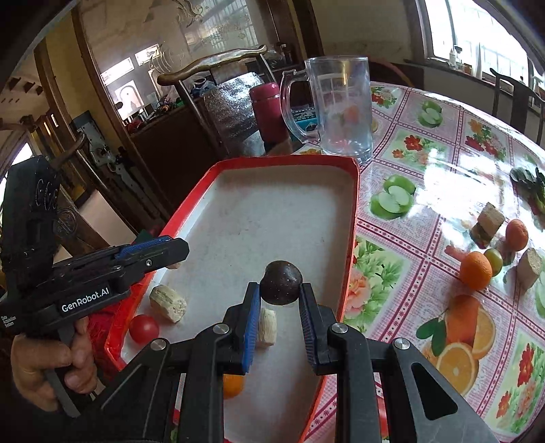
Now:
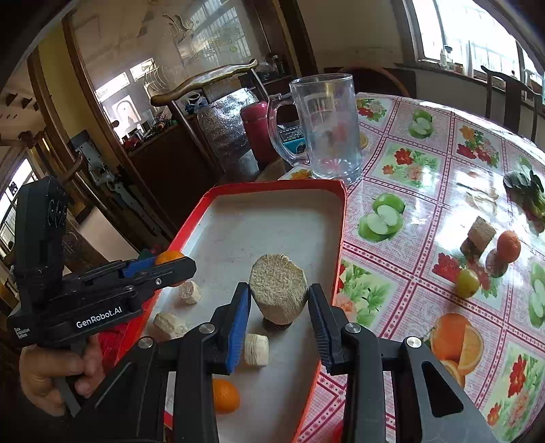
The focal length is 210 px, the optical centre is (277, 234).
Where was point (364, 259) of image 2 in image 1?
[377, 235]
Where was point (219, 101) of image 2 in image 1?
[227, 83]
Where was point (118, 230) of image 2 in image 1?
[117, 210]
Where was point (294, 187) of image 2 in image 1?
[304, 163]
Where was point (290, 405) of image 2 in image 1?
[299, 389]
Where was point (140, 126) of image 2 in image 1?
[143, 109]
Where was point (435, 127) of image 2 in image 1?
[444, 118]
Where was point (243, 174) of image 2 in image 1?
[247, 156]
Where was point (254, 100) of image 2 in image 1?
[262, 83]
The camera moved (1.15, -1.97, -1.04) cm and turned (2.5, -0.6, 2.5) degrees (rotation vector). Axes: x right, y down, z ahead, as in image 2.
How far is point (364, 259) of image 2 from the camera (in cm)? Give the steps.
In image 1: (377, 235)
Lens distortion: too large to triangulate
Depth ≈ 19.8 cm
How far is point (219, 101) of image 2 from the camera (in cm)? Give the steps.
In image 1: (227, 83)
Lens distortion: too large to triangulate
Depth ≈ 54.4 cm
